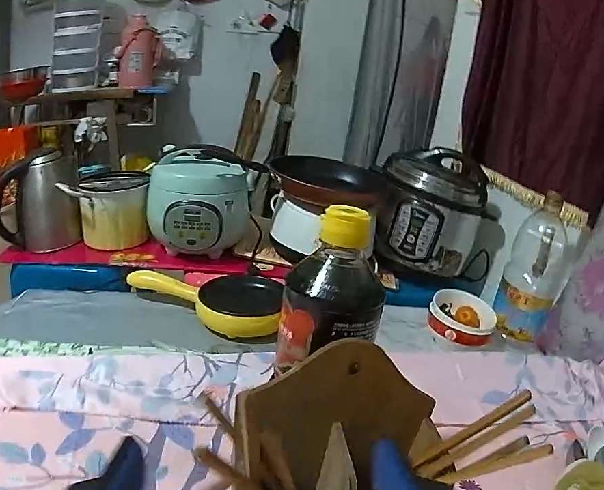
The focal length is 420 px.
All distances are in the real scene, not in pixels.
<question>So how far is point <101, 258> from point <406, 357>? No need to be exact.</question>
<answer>64 centimetres</answer>
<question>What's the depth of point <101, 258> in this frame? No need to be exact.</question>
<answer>82 centimetres</answer>
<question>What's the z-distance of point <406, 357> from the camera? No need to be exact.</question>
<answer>58 centimetres</answer>
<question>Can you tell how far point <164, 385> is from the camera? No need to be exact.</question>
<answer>46 centimetres</answer>
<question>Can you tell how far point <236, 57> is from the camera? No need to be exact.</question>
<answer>213 centimetres</answer>
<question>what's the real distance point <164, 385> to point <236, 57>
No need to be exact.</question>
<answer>207 centimetres</answer>
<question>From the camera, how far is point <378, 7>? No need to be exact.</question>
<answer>193 centimetres</answer>
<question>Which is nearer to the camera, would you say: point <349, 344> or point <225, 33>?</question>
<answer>point <349, 344></answer>
